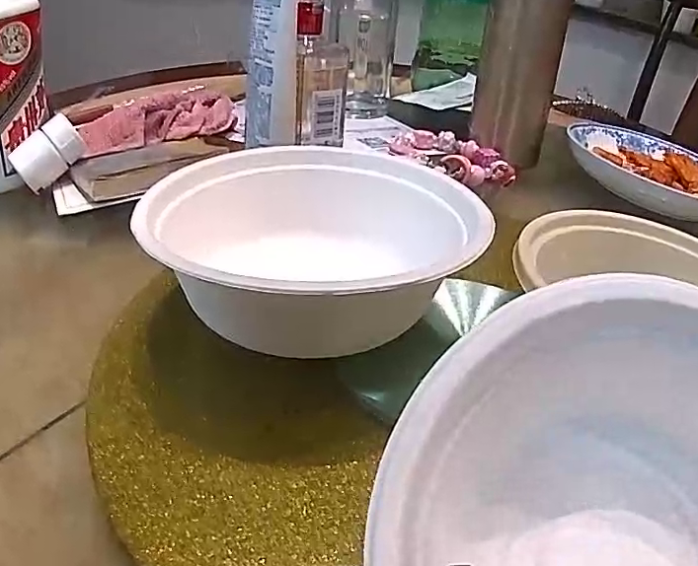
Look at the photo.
depth to the point at <158, 525>	18.7cm
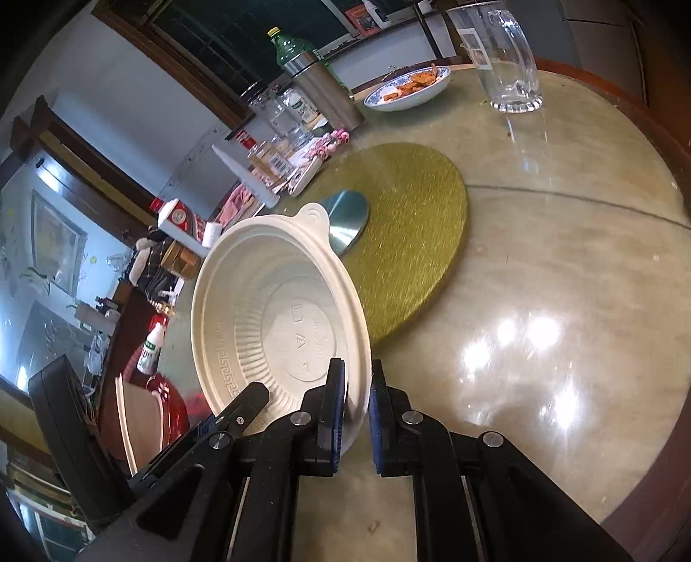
depth to the point at <225, 460>	6.0cm
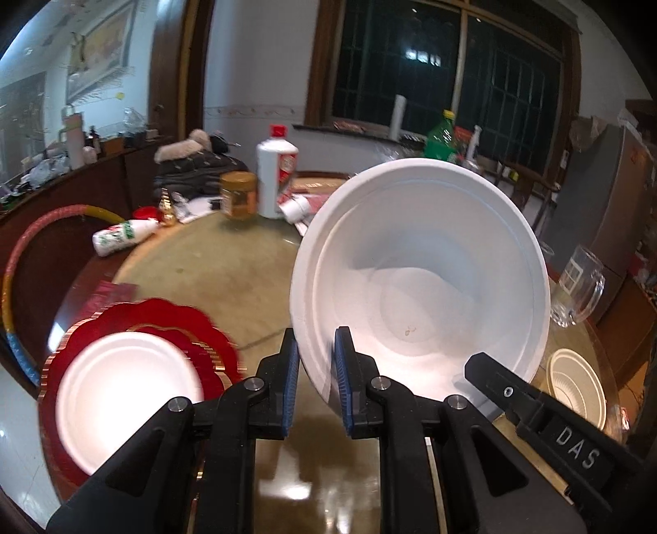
depth to the point at <142, 316>	20.8cm
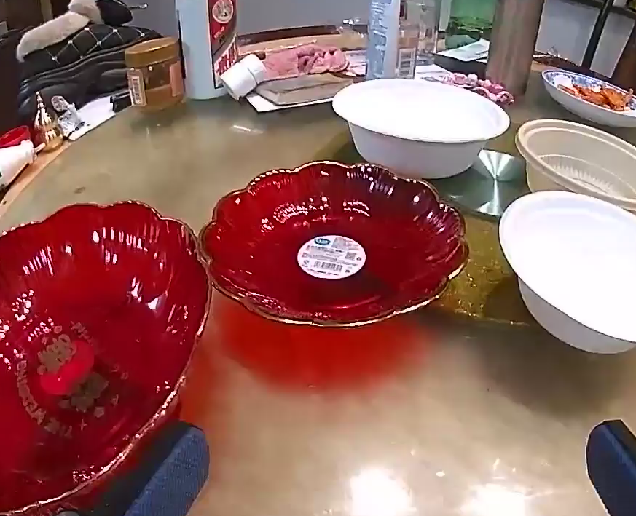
depth to the point at <177, 434>	9.9cm
